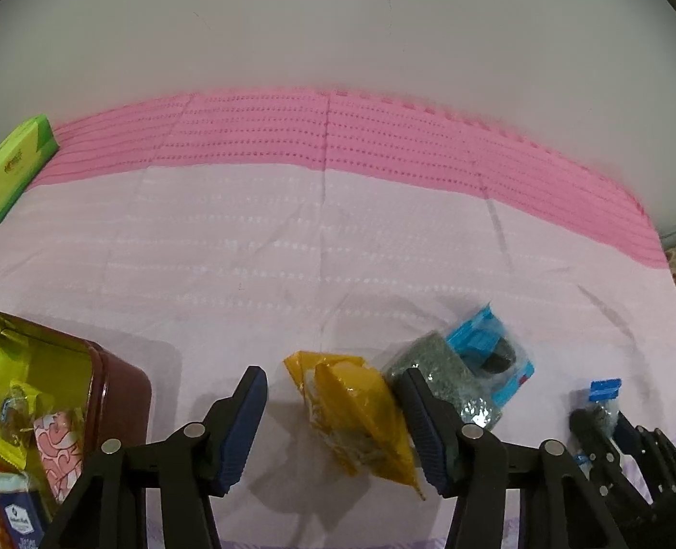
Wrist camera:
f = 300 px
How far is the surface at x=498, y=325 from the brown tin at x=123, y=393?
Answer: ~19.4 centimeters.
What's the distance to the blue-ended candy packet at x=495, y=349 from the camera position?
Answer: ~13.4 centimeters.
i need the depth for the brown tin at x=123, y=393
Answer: ~9.8 centimeters.
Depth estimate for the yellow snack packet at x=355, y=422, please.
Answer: ~9.8 centimeters.
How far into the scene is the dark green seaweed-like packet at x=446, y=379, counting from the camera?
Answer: ~12.1 centimeters.
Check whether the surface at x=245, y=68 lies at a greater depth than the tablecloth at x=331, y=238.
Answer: Yes.
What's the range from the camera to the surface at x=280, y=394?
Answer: ~13.5 centimeters.
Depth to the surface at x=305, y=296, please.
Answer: ~16.5 centimeters.
